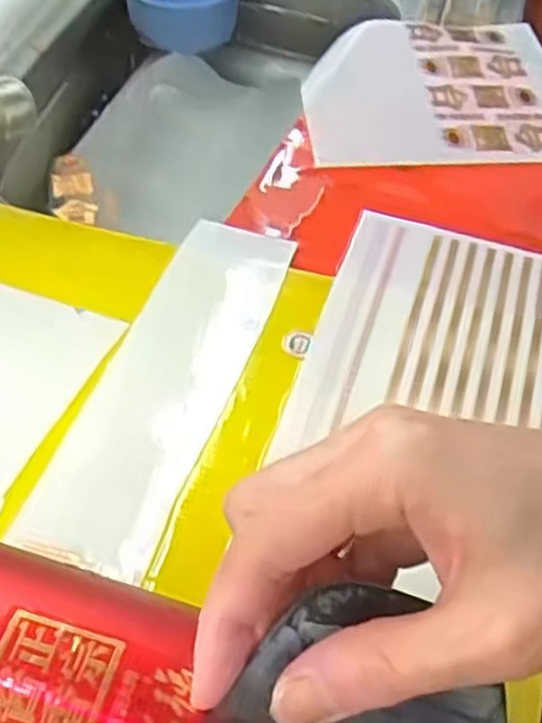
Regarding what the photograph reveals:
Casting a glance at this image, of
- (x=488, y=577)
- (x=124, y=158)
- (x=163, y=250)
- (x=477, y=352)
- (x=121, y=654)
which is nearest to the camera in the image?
(x=488, y=577)

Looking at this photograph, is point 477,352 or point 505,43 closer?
point 477,352

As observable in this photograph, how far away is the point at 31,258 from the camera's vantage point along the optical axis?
19.53 inches

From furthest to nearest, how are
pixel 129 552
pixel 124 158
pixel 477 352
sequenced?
pixel 124 158 → pixel 477 352 → pixel 129 552

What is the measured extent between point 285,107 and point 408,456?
2.207 feet

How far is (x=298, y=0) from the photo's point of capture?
0.828 m

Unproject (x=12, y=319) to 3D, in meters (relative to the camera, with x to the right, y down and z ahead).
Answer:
(-0.153, -0.024, 0.455)

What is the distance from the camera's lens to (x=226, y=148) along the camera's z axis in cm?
73.5

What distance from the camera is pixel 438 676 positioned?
18.2cm

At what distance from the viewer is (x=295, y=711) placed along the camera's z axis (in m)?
0.192

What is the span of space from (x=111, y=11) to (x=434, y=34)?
0.317 m

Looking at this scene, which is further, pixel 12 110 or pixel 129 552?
pixel 12 110

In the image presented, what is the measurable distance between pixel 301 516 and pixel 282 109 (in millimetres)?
670

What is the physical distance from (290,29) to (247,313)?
0.514 meters

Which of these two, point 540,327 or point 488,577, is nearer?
point 488,577

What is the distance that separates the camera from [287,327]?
455mm

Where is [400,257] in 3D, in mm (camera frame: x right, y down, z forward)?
(85, -68, 495)

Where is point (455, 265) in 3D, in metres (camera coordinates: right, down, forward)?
(0.119, -0.061, 0.488)

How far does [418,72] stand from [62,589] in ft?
1.829

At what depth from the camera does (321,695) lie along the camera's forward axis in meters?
0.191

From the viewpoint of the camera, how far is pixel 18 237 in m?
0.503

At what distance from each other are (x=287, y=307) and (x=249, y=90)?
1.325 ft

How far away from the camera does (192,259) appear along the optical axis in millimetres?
491
